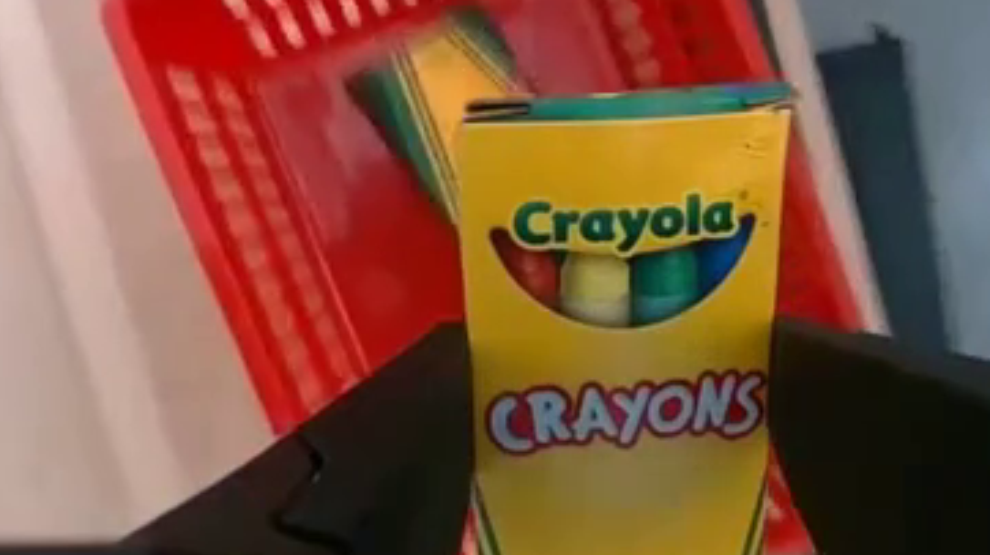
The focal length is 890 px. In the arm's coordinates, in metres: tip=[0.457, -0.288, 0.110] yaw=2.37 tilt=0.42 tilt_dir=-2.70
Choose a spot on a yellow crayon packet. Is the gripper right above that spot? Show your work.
Yellow crayon packet: pixel (624, 378)
Spot straight below the gripper: (636, 361)
Error right in the image ~ -0.004 m
Error up in the image ~ -0.001 m
Image right, in the arm's axes = (cos(yaw), sin(yaw)) = (cos(2.37), sin(2.37)) = (-0.717, 0.697)
Image up, in the arm's axes = (-sin(yaw), cos(yaw)) = (-0.697, -0.717)
Move = error right * image right + error up * image up = -0.004 * (-0.717, 0.697) + (-0.001) * (-0.697, -0.717) = (0.004, -0.002) m
New position = tip + move = (0.457, -0.288) + (0.004, -0.002) = (0.461, -0.290) m
Distance to move = sqrt(0.004**2 + (-0.002)**2) = 0.004 m
Lined up (within 0.02 m)? 0.004 < 0.02, so yes
